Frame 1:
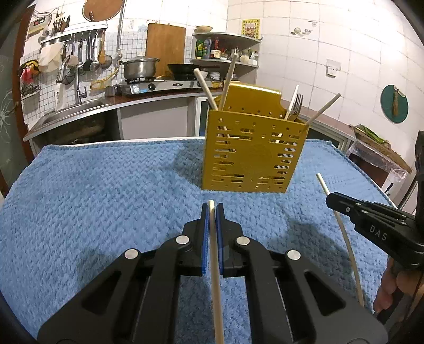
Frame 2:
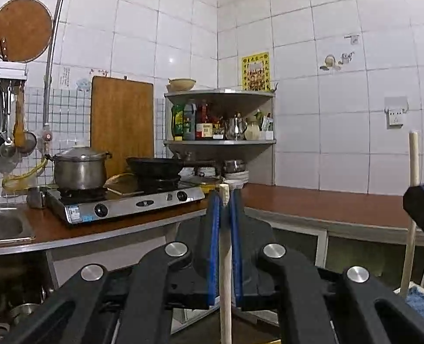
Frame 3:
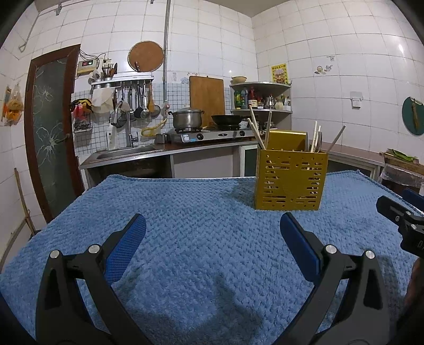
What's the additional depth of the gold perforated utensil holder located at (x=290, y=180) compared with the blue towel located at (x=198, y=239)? 5.2 centimetres
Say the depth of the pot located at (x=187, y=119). 123.6 centimetres
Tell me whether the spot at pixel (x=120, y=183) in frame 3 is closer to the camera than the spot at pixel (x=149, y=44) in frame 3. yes
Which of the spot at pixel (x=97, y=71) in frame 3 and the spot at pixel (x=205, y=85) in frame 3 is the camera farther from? the spot at pixel (x=205, y=85) in frame 3
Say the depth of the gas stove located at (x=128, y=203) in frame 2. 106.8 centimetres
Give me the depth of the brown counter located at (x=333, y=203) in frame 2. 127.6 centimetres
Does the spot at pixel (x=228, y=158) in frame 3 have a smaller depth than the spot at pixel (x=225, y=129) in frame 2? yes
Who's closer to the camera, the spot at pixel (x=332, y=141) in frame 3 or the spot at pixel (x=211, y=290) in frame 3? the spot at pixel (x=211, y=290) in frame 3
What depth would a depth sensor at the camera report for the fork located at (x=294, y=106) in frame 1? 24.4 centimetres
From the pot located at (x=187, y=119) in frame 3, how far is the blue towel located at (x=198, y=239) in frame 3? 112.0 centimetres
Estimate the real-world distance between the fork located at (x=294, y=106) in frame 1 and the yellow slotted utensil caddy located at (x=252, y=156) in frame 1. 12.7 centimetres
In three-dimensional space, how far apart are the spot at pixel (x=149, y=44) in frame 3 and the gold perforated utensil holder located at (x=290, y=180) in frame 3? 171.8 centimetres
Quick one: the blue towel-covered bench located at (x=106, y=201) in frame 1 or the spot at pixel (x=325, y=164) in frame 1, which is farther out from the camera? the spot at pixel (x=325, y=164) in frame 1
